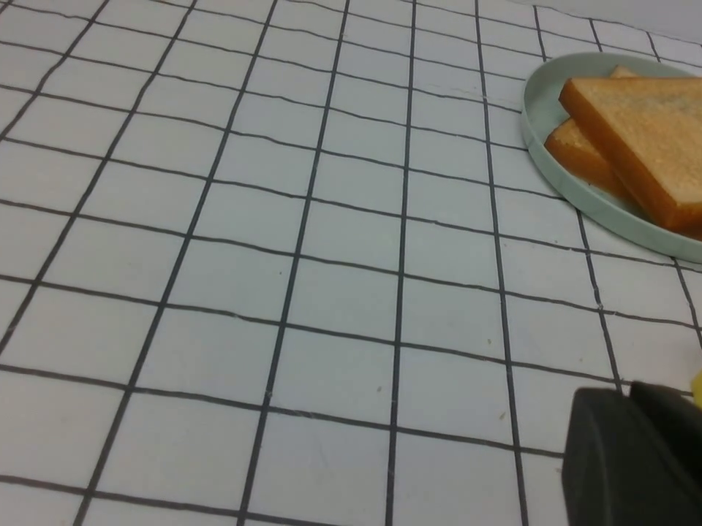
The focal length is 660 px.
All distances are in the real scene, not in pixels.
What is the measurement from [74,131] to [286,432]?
18.7 cm

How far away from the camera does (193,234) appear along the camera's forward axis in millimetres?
284

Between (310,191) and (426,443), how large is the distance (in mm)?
139

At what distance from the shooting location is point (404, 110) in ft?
1.258

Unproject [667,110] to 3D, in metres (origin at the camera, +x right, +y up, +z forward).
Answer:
(0.175, 0.084, 0.362)

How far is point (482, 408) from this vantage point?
0.247 m

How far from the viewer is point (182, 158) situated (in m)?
0.319

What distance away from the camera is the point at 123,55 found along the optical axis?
0.372 m

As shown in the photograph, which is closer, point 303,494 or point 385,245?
point 303,494

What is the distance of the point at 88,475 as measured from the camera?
20.6 cm

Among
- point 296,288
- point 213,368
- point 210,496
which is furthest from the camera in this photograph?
point 296,288

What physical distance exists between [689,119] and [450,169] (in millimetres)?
135

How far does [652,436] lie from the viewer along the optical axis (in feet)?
0.315

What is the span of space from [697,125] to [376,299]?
0.215 m

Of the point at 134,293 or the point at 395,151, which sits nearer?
the point at 134,293

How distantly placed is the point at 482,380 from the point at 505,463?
35 millimetres

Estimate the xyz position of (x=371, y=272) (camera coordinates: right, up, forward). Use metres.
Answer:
(0.009, -0.004, 0.287)

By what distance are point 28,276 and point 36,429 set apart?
6.7 centimetres

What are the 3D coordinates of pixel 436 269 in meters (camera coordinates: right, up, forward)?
(0.039, -0.003, 0.295)

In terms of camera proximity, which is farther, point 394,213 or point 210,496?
point 394,213

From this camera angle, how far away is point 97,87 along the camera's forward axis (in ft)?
1.136

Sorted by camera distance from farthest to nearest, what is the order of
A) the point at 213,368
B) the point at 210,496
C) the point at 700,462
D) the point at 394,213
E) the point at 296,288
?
the point at 394,213 > the point at 296,288 > the point at 213,368 > the point at 210,496 > the point at 700,462

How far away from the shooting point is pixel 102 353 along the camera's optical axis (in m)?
0.237
